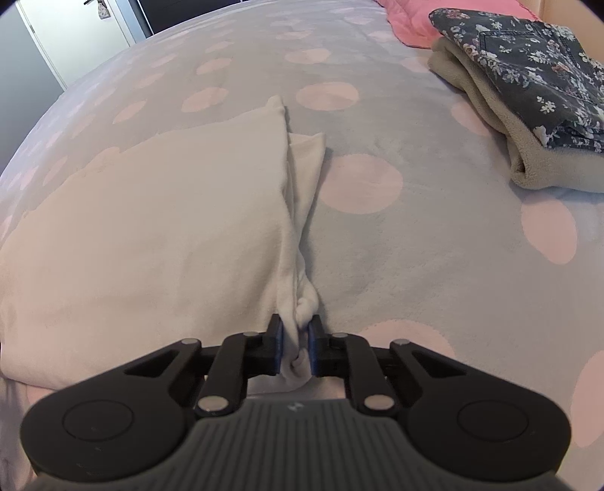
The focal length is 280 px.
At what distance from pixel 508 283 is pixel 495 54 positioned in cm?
22.7

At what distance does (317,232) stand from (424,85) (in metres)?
0.26

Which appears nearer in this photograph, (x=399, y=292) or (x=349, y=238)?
(x=399, y=292)

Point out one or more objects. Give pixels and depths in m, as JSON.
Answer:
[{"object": "pink-spotted grey bedspread", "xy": [415, 264], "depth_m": 0.175}]

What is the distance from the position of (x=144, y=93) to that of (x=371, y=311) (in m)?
0.56

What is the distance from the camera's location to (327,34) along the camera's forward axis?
41.0 centimetres

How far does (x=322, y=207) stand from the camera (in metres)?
0.21

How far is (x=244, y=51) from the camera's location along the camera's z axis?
0.42 meters

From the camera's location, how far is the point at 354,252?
0.613ft

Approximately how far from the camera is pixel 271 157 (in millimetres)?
207

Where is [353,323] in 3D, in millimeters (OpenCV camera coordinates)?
(34, 39, 164)

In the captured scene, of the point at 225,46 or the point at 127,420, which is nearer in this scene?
the point at 127,420

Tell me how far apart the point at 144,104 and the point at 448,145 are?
472 millimetres

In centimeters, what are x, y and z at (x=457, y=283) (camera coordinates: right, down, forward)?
(10.5, 1.7, 16.3)

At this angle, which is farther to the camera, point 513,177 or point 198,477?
point 513,177

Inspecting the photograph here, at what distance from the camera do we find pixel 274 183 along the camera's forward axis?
0.19 metres

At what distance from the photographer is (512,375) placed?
4.98 inches

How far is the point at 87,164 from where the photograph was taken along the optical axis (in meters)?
0.33
